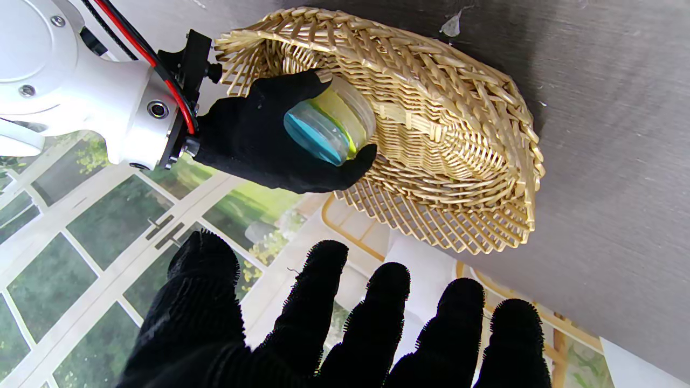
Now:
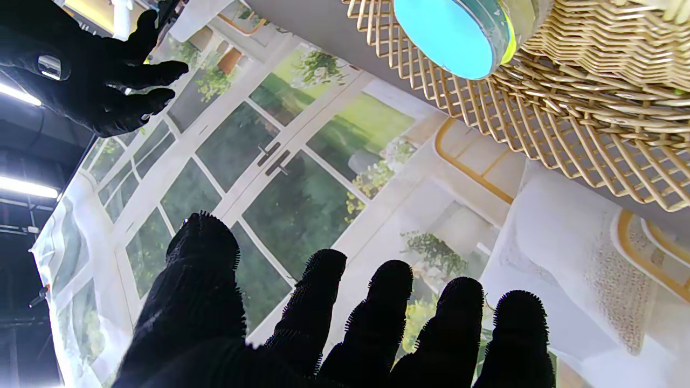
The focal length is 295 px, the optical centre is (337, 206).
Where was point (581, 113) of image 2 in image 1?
[405, 191]
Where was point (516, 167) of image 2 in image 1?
[383, 233]
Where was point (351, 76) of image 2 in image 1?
hidden
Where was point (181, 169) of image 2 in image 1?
[45, 246]
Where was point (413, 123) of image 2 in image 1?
[303, 197]
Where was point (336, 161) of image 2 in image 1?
[233, 232]
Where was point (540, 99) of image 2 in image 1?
[381, 182]
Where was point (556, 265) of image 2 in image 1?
[420, 309]
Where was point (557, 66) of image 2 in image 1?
[388, 161]
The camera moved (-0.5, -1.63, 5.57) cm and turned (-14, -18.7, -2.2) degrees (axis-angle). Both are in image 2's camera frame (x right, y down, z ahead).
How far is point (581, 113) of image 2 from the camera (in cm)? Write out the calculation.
Match in image 1: (405, 191)
Lens distortion: small
With the camera's turn undone = (405, 191) rotated by (14, 18.7, 2.2) degrees = (528, 113)
Disparity in x = 528 − 581 = -53 px
Pixels from centre = 528 − 337 = 191 px
Depth = (focal length × move right − pixels from centre × move ahead) / disparity = (295 × (-0.5) − 191 × 5.57) / (-53) = (-147.5 − 1063.87) / (-53) = -1211.37 / (-53) = 22.9 cm
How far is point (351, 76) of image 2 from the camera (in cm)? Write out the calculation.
Match in image 1: hidden, so can't triangulate
Depth ≈ 66.8 cm
